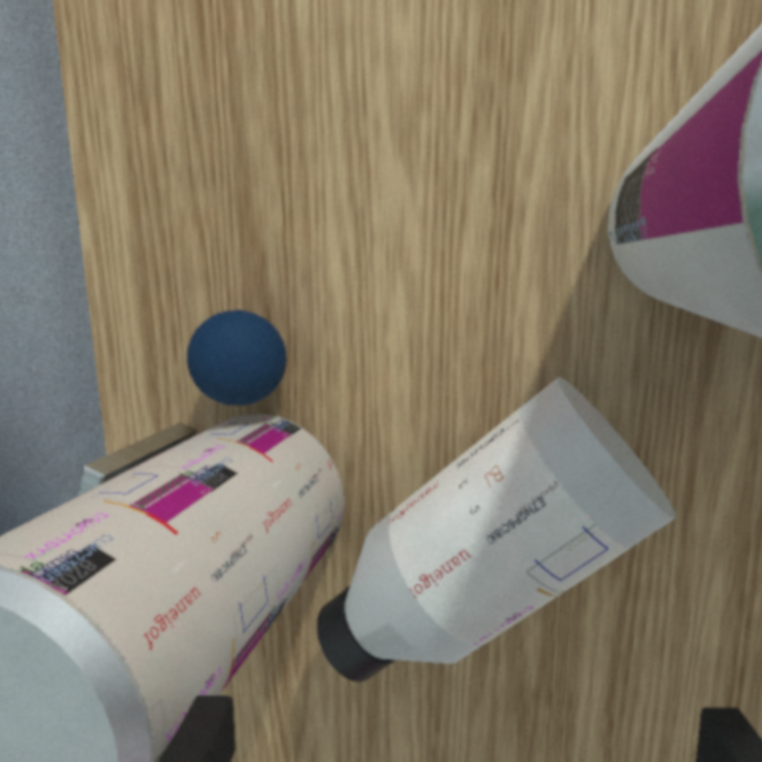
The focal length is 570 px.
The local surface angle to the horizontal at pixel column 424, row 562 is 29°.
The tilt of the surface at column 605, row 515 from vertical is 78°.
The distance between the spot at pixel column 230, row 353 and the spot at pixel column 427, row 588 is 9.6 cm.
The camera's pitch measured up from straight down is 20°.
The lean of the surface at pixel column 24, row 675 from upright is 90°.
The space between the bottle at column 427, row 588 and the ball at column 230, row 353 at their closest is 5.9 cm.
